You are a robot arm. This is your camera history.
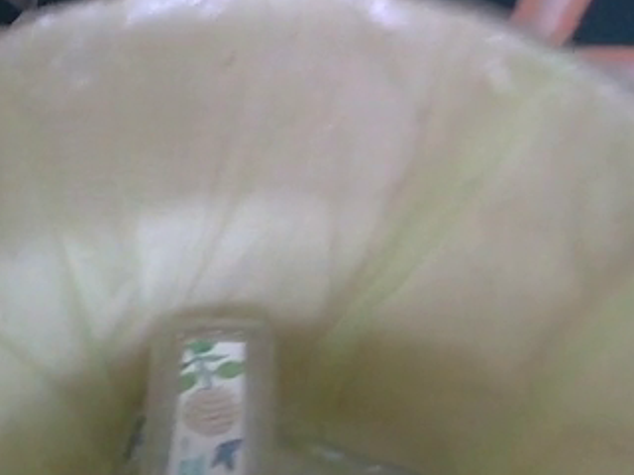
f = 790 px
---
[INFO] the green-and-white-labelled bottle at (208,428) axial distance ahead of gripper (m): 0.18
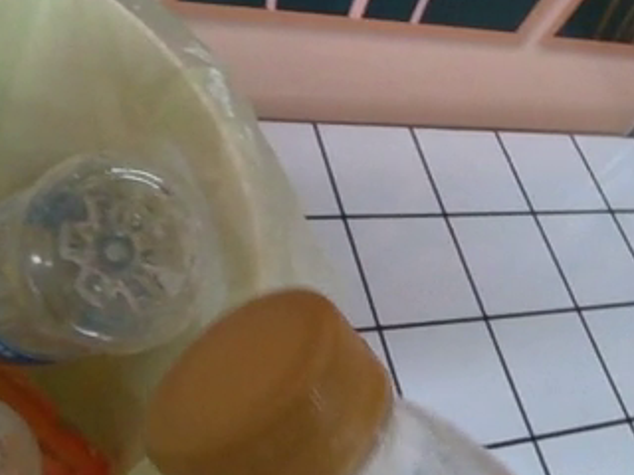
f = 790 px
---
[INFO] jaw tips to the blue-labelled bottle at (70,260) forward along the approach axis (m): 0.13
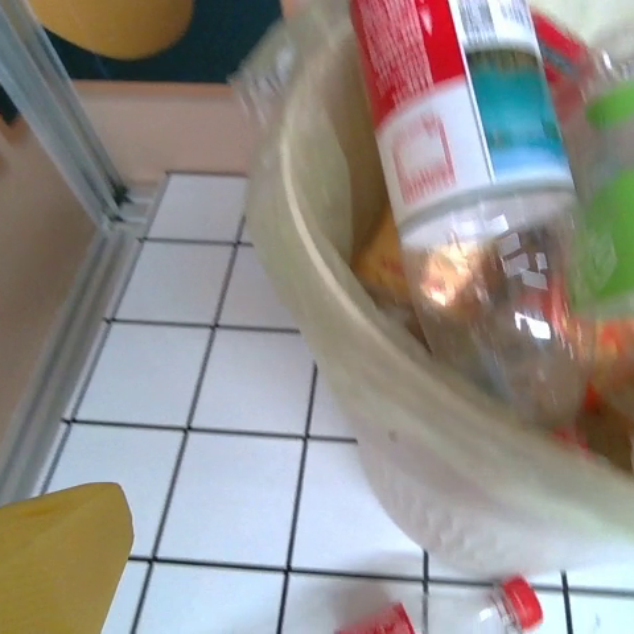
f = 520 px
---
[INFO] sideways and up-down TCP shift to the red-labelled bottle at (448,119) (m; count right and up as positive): [+0.02, +0.06]
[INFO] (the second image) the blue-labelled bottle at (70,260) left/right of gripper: left
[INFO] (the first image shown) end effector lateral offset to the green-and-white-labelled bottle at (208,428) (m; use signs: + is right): -0.05
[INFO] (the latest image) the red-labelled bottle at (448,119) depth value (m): 0.16
